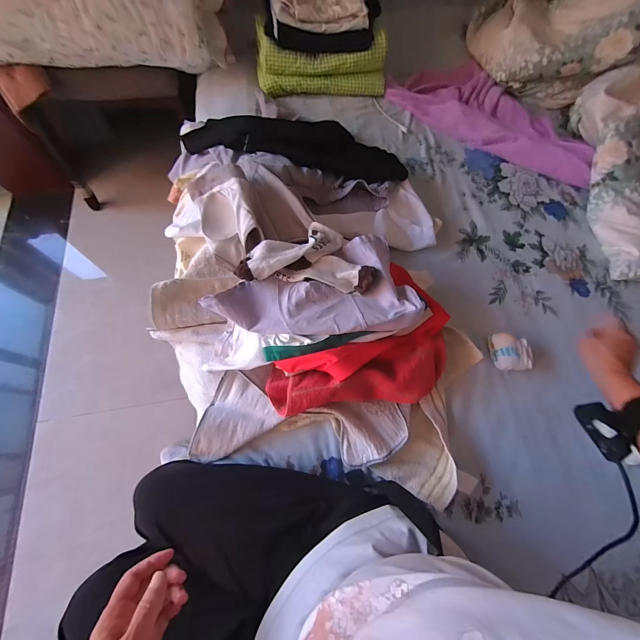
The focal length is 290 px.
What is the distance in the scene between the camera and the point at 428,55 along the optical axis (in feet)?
3.05

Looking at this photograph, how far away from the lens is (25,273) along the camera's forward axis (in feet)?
4.97

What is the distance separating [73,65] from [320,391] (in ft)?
3.71

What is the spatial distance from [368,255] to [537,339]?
417mm

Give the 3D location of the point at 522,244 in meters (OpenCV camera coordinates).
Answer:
(0.487, -0.181, 0.693)

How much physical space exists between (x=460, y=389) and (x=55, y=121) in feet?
4.94

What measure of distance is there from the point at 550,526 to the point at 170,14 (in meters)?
1.32

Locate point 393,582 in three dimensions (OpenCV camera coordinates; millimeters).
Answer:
(65, 235, 258)

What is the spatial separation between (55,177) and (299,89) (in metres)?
1.14

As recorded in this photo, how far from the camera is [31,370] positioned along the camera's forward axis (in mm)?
1225

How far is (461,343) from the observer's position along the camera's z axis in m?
0.57

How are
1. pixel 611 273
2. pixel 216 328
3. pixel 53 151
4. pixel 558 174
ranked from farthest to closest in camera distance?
1. pixel 53 151
2. pixel 558 174
3. pixel 611 273
4. pixel 216 328

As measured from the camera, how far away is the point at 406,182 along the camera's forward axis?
0.68m

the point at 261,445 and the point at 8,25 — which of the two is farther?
the point at 8,25

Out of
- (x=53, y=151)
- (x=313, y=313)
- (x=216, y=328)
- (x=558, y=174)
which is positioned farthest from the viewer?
(x=53, y=151)

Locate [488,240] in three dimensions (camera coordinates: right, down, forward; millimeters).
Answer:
(407, -192, 695)

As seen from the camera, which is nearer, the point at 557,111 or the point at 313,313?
the point at 313,313

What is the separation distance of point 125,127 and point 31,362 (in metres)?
1.06

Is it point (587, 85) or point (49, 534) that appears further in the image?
point (49, 534)

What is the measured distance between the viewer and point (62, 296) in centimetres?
113.1

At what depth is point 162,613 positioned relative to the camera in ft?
1.07

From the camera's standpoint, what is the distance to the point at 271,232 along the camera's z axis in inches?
20.57

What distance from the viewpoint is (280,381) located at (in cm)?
49.2
